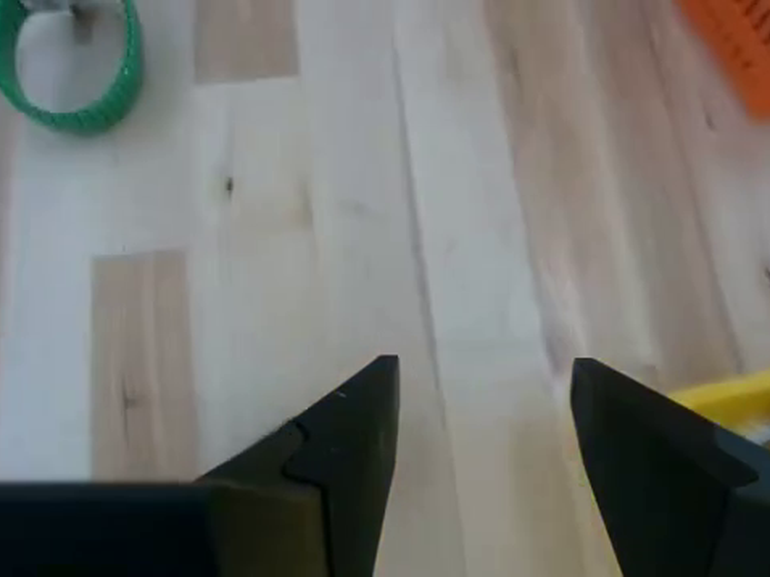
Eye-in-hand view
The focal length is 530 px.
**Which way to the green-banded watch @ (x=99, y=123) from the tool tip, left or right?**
left

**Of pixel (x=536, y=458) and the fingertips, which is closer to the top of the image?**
the fingertips

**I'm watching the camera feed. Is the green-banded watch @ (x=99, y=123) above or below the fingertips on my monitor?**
above

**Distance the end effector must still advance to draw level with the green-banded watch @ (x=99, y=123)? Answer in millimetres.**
131

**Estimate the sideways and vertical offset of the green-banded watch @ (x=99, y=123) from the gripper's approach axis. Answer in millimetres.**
152 left; 45 up

